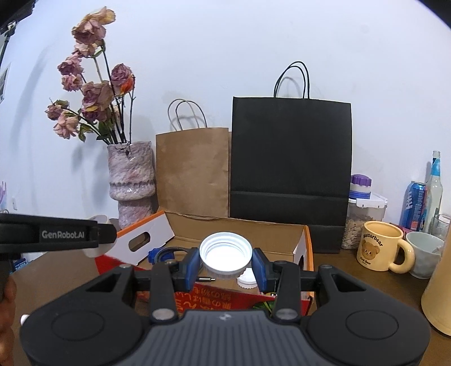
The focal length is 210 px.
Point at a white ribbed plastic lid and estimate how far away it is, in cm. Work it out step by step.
Position in the image: (225, 249)
Opposite edges: (202, 241), (247, 266)
Size in pixels = √((247 - 202)² + (266 - 241)²) = 51 px
Physical size ≈ 3.8 cm
Distance = focal length × physical size / size in pixels = 210 × 3.8 / 51 = 15.6 cm
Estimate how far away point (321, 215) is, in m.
0.41
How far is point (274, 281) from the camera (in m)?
0.10
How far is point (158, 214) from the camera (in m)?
0.47
